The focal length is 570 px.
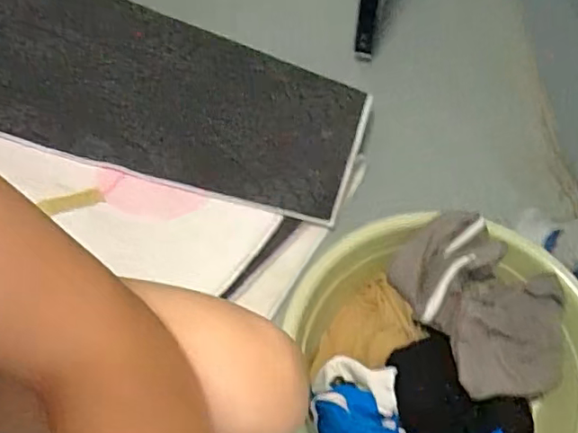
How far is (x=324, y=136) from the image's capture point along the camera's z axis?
2.940ft

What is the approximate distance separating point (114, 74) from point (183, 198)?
0.26 metres

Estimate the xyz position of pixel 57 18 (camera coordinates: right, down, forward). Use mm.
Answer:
(-395, -337, 1008)

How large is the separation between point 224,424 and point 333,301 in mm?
450

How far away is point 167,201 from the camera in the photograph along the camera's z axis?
920 millimetres

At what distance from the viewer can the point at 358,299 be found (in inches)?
30.18

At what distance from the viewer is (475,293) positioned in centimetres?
62.8

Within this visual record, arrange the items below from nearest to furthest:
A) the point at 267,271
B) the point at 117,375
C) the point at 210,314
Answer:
the point at 117,375
the point at 210,314
the point at 267,271

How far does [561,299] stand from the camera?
0.69m

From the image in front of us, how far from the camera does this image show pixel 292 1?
5.140 ft

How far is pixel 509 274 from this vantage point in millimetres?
711

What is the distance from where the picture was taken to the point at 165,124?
0.94 metres

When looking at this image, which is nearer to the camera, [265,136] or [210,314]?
[210,314]

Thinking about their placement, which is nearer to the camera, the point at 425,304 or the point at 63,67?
the point at 425,304

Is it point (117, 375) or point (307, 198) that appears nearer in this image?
point (117, 375)

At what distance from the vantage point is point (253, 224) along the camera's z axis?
2.979 ft

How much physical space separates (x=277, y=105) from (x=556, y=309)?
0.51m

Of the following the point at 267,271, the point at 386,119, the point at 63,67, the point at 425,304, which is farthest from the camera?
the point at 386,119

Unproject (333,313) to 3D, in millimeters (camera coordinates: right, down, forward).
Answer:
(62, 134, 775)

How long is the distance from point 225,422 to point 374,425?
1.159 ft

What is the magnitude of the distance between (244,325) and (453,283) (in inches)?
14.45

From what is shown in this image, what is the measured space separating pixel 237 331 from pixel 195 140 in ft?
2.01

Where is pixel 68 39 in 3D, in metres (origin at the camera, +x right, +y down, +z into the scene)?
(-0.373, -0.300, 1.000)
